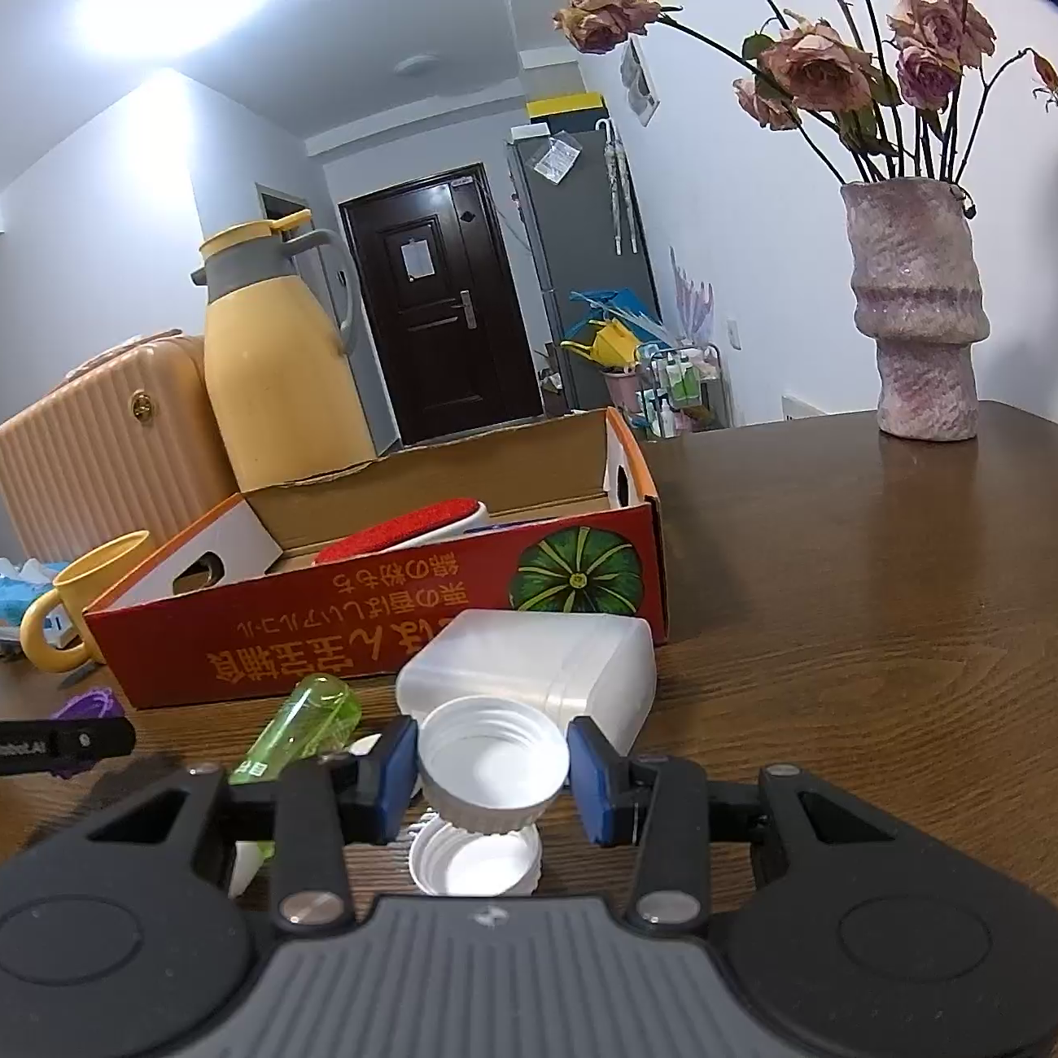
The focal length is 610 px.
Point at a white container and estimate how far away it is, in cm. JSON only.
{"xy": [570, 666], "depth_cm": 20.6}
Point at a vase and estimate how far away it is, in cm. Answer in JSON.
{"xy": [919, 291], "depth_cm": 36.6}
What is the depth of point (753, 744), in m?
0.203
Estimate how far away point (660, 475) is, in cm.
49.5
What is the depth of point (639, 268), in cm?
262.0
